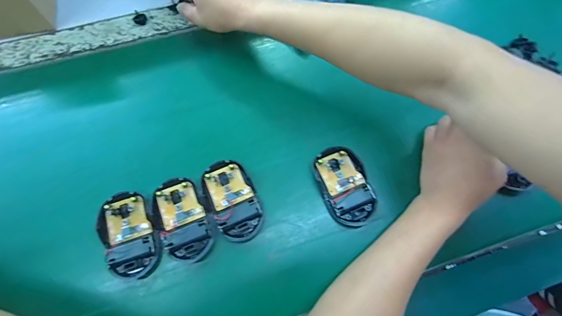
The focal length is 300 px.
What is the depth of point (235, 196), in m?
0.345
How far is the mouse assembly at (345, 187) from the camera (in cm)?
36.3
